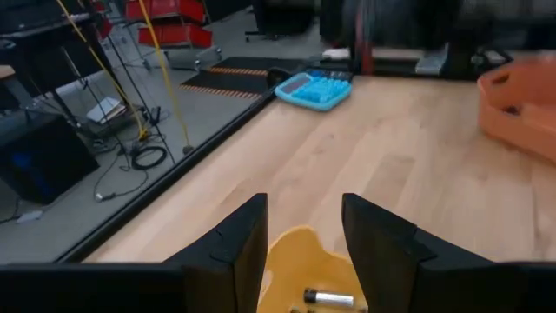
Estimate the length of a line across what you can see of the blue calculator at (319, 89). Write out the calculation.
True size ≈ 17.0 cm
Endpoints: (277, 86), (349, 92)
Apparent size = √((349 − 277)² + (92 − 86)²) = 72 px
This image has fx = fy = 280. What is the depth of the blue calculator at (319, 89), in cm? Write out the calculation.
Depth = focal length × true size / apparent size = 280 × 17.0 / 72 = 66.1 cm
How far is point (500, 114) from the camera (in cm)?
40.3
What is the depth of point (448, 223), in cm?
33.0
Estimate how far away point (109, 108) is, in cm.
267.9
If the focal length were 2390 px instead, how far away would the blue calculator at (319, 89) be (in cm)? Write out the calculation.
Depth = focal length × true size / apparent size = 2390 × 17.0 / 72 = 564.3 cm
